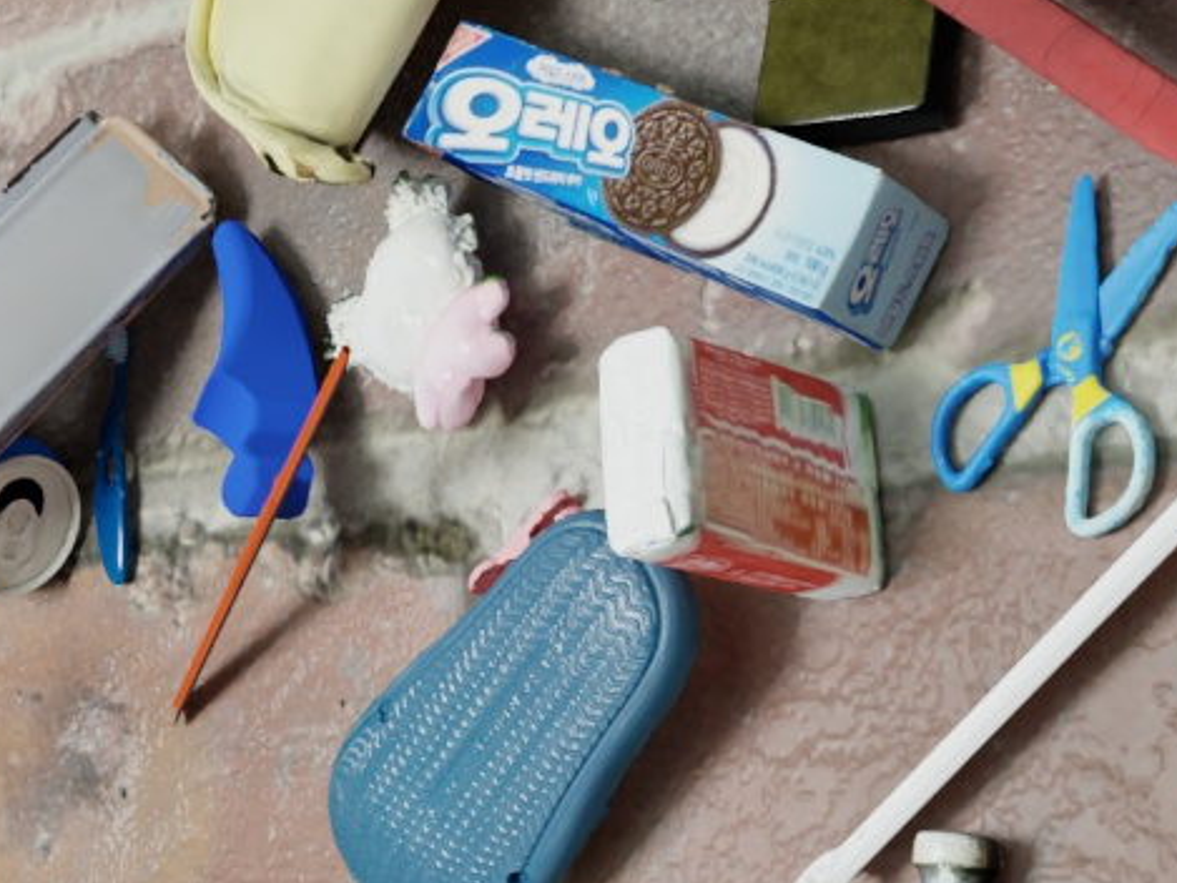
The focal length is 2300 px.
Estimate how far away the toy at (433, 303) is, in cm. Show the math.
Edge pixels: (447, 184), (355, 368)
Physical size ~ 8.5 cm
Apparent size = sqrt((447 - 355)**2 + (368 - 184)**2) = 206 px
Depth = focal length * physical size / apparent size = 2300 * 8.5 / 206 = 94.9 cm
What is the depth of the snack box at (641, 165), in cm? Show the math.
Edge pixels: (424, 82), (927, 285)
Physical size ~ 20.8 cm
Apparent size = sqrt((927 - 424)**2 + (285 - 82)**2) = 542 px
Depth = focal length * physical size / apparent size = 2300 * 20.8 / 542 = 88.3 cm
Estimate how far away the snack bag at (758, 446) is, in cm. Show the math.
Edge pixels: (600, 462), (877, 462)
Physical size ~ 9.5 cm
Apparent size = 877 - 600 = 277 px
Depth = focal length * physical size / apparent size = 2300 * 9.5 / 277 = 78.9 cm
